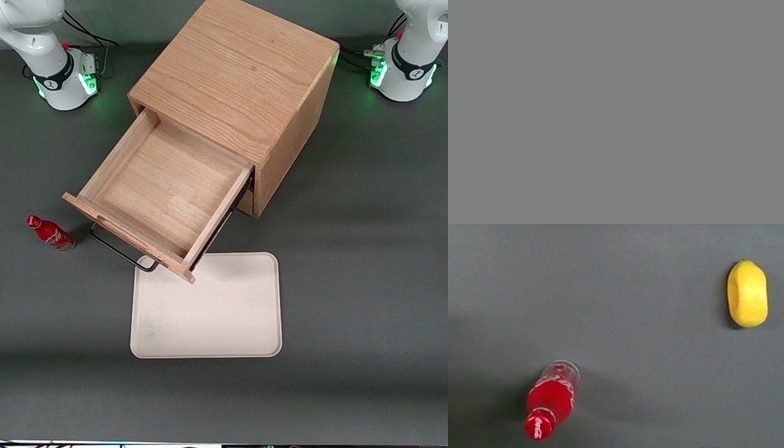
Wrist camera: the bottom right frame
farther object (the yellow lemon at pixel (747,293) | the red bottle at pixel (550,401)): The yellow lemon.
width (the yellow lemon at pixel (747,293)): 5.2 centimetres.
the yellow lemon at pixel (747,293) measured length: 8.6 centimetres.
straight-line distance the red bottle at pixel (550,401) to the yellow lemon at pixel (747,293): 27.4 centimetres.
